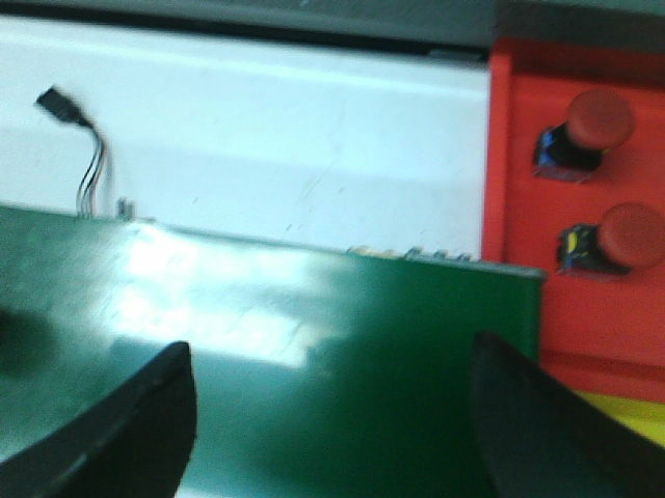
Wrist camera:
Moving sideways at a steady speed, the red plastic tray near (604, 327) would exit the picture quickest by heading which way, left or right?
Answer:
right
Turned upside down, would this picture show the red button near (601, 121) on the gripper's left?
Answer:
yes
